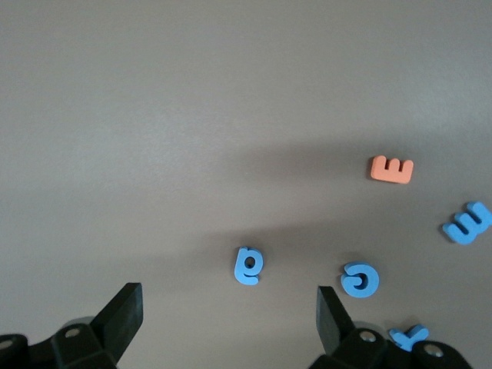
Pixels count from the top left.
Prompt: Tell me how far into the scene the blue letter located at [247, 273] sits, measured from the camera. Answer in cm.
Response: about 26.8 cm

Prompt: If the jaws kept going straight ahead, would they pass within 4 cm of the blue letter located at [247, 273]?
Response: yes

